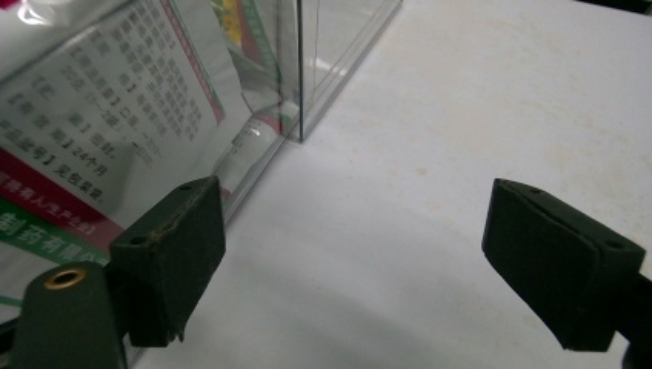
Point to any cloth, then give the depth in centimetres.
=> I don't see the cloth anywhere in the frame.
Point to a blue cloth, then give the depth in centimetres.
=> I can't see the blue cloth here.
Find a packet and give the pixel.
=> [99, 129]
